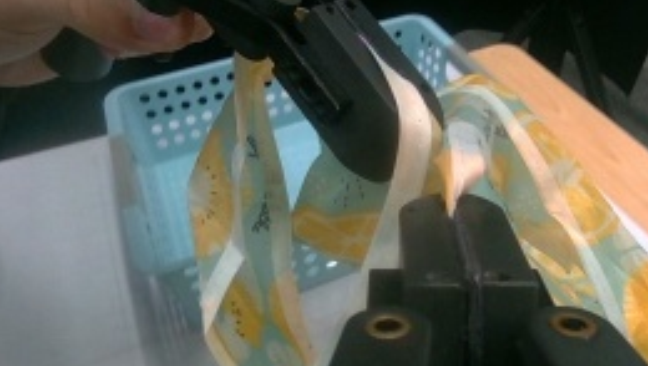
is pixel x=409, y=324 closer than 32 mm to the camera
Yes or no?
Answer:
no
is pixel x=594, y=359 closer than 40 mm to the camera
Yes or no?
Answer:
no
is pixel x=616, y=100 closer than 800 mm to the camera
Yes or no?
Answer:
no
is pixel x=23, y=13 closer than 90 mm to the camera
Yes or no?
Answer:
no
